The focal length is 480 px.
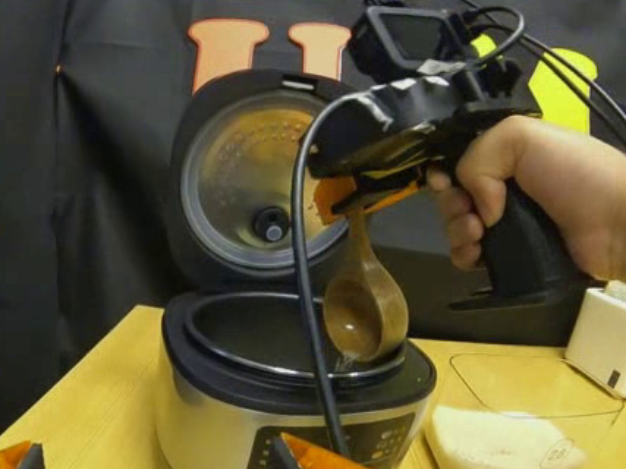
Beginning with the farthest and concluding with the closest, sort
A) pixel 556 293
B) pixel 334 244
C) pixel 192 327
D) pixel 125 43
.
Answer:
pixel 125 43, pixel 334 244, pixel 192 327, pixel 556 293

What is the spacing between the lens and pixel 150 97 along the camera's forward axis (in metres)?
0.79

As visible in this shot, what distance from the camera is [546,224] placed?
21.5 centimetres

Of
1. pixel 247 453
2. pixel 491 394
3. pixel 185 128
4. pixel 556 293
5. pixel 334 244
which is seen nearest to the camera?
pixel 556 293

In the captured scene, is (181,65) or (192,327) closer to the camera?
(192,327)

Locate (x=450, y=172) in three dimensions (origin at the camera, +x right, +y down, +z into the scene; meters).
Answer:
(0.078, -0.038, 0.249)

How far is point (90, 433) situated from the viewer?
35.5cm

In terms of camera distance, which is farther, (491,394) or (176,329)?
(491,394)

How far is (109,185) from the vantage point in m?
0.82

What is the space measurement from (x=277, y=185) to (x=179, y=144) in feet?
0.36

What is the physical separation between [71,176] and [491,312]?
2.798 ft

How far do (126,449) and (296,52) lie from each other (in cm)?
76.2

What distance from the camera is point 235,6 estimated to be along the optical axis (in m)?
0.80

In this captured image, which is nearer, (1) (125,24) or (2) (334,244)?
(2) (334,244)

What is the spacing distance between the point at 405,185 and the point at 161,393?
24.6 centimetres

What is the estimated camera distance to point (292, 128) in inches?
16.83

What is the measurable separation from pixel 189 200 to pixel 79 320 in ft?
2.00

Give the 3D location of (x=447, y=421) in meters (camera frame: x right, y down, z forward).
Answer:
(0.155, 0.213, 0.441)

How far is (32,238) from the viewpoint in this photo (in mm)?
774

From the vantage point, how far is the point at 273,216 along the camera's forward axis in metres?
0.46

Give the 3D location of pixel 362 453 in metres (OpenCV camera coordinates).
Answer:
(0.043, 0.162, 0.281)

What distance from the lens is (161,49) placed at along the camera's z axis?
798 mm

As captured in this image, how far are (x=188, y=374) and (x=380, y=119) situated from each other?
0.695 ft
